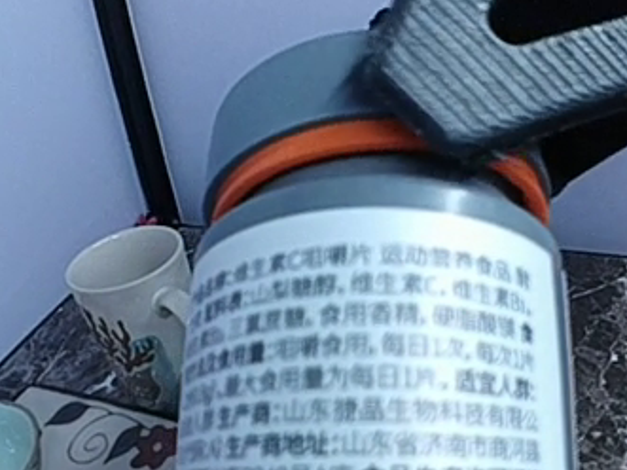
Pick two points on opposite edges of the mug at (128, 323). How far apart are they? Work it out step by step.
Physical size ~ 13.2 cm
Endpoints: (128, 230), (128, 397)
Size in the image = 397 - 230 = 167 px
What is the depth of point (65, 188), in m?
0.709
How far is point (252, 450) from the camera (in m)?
0.064
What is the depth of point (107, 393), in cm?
54.8
